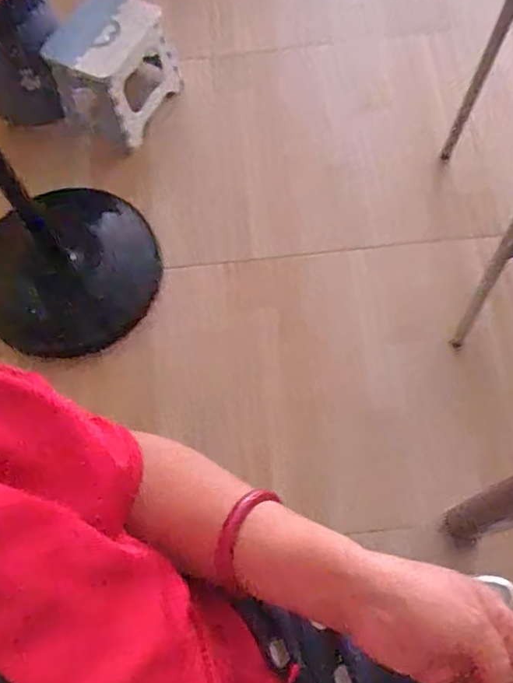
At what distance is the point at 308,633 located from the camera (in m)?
0.399

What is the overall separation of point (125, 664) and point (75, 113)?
1.245 meters

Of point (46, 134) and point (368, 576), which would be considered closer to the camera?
point (368, 576)

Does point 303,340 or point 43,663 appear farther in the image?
point 303,340

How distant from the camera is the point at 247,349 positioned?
3.755ft

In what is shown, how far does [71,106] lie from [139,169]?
0.244m

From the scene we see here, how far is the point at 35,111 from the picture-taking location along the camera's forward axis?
1.315 meters

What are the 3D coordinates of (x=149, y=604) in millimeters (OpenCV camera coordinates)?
(-57, 143, 301)

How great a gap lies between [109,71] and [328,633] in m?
1.180

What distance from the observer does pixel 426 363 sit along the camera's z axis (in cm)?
113.9

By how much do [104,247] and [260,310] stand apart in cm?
36.7

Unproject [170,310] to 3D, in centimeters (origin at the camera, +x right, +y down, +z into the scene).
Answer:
(-16.3, -5.1, 114.9)

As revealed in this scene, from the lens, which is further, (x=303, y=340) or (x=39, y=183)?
(x=39, y=183)

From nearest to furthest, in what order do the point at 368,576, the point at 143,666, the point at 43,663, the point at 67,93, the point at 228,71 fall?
the point at 43,663
the point at 143,666
the point at 368,576
the point at 67,93
the point at 228,71

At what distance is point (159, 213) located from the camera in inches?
61.12

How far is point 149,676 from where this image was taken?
0.959 feet

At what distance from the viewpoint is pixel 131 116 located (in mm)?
1317

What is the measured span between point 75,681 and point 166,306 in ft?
3.018

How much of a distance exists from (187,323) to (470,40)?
126.4 centimetres

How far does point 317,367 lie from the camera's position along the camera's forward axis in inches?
45.00

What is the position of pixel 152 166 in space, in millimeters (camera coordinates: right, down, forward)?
(-252, -416, 1507)

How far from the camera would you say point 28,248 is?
1.136m

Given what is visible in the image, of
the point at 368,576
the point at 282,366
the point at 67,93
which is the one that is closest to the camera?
the point at 368,576
